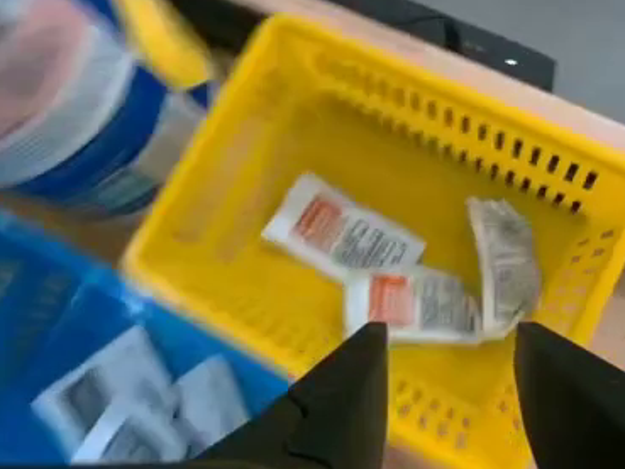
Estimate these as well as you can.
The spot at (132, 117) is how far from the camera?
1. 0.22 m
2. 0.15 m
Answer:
1
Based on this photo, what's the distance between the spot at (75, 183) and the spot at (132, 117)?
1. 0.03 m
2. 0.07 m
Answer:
1
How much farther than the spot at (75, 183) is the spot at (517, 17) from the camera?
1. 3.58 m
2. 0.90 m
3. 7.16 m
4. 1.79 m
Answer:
2
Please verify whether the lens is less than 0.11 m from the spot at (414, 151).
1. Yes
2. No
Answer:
2
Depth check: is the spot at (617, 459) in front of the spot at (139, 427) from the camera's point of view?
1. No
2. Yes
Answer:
2
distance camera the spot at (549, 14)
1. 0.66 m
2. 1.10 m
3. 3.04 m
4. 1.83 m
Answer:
2
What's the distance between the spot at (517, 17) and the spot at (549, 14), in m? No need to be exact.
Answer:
0.07 m
